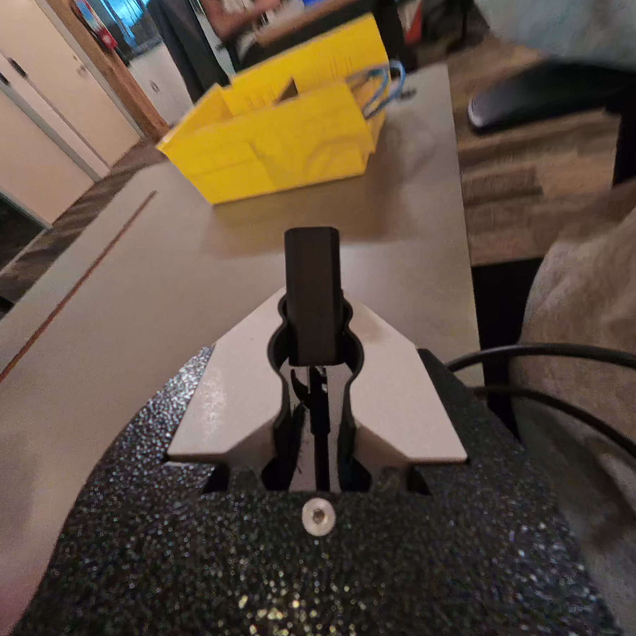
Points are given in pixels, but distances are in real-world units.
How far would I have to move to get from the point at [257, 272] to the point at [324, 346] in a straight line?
24.8 centimetres
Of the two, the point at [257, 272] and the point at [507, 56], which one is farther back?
the point at [507, 56]
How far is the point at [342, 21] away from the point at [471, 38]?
154.4 centimetres
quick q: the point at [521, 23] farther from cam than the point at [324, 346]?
yes
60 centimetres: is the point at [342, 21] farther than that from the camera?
yes
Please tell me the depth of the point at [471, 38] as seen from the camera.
215.6 centimetres
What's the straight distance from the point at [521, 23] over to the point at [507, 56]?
234.3 centimetres
